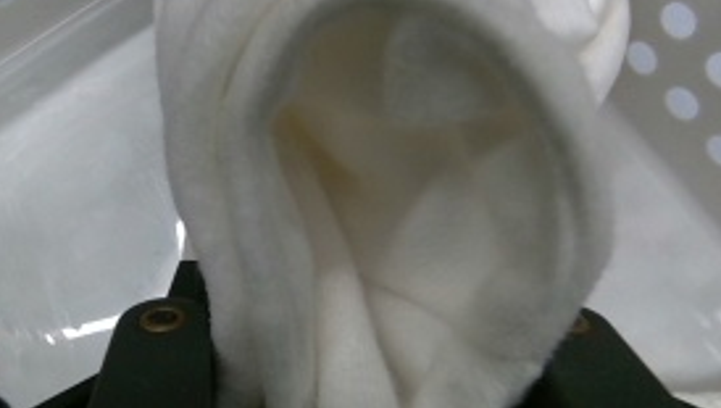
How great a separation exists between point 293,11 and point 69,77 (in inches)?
5.94

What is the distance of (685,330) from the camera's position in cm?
15.8

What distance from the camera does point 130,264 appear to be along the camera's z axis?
0.162 meters

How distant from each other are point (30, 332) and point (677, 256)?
7.17 inches

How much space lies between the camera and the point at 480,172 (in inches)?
2.72

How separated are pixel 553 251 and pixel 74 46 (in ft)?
0.562

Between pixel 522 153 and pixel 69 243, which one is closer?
pixel 522 153

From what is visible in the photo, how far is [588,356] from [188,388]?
0.049 m

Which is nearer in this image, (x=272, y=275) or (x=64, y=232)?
(x=272, y=275)

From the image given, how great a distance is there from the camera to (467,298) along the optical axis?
2.87 inches

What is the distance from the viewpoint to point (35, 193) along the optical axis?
6.56 inches

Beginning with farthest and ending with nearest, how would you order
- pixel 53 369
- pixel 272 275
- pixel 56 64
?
pixel 56 64 → pixel 53 369 → pixel 272 275

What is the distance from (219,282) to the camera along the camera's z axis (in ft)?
0.217

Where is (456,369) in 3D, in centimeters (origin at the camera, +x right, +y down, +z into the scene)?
(1.2, 2.1, 7.2)

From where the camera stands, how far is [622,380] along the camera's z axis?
6.9cm

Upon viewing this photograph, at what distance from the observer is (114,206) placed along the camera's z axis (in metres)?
0.166

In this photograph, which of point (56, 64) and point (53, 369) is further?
point (56, 64)

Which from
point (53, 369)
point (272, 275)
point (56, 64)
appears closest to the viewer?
point (272, 275)

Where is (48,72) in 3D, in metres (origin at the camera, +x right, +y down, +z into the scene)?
(-0.102, -0.043, 0.176)

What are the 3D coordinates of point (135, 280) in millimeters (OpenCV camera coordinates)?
(-66, 23, 161)

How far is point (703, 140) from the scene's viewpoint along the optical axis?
15.1cm
